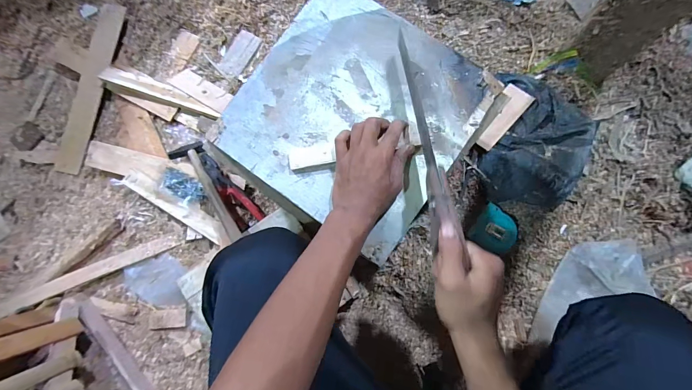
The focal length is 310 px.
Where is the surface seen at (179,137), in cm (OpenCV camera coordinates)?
(-35.5, -12.3, 66.7)

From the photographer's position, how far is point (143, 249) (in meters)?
0.61

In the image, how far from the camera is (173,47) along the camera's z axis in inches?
27.50

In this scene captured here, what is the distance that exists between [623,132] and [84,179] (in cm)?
108.6

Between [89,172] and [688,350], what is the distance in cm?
98.9

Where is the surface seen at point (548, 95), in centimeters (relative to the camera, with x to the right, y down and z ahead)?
(38.1, -18.8, 58.7)

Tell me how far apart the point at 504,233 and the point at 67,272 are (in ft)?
2.71

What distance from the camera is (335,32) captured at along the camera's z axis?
0.46 m

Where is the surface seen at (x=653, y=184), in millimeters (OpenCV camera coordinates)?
(566, -19, 575)

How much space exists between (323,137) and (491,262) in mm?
264

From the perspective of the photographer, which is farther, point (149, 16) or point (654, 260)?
point (149, 16)

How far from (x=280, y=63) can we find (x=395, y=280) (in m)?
0.41

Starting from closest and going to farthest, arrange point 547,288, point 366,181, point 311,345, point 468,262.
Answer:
point 311,345
point 468,262
point 366,181
point 547,288

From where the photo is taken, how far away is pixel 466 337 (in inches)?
12.04

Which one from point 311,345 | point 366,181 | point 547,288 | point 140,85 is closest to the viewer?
point 311,345

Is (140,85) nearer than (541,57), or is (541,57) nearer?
(541,57)

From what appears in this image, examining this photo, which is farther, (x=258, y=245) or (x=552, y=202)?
(x=552, y=202)

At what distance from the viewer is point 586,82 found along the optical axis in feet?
1.94

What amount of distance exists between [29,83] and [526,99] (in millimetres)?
1057

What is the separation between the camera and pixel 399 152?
0.41 m

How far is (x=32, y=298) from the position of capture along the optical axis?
1.889 feet

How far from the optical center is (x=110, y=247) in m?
0.61

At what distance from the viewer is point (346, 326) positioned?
59.1 cm
